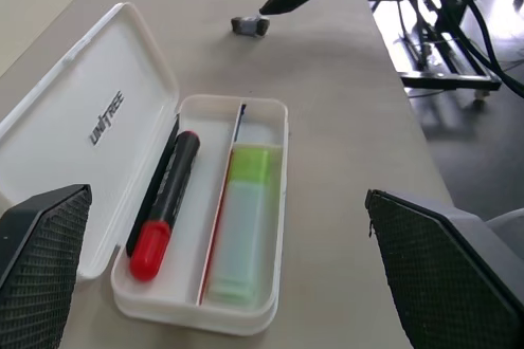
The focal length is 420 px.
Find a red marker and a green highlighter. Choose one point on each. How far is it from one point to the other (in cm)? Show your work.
Red marker: at (156, 232), depth ≈ 24.3 cm
Green highlighter: at (234, 283), depth ≈ 22.8 cm
Difference in the image plane ≈ 5.2 cm
Depth difference = 24.3 − 22.8 = 1.5 cm
Total distance = √(difference in the image plane² + depth difference²) = √(5.2² + 1.5²) = 5.4 cm
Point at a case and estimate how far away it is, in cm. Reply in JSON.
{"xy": [94, 123], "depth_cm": 24.5}
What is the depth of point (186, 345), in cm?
21.1
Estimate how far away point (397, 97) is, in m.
0.37
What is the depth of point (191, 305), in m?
0.21
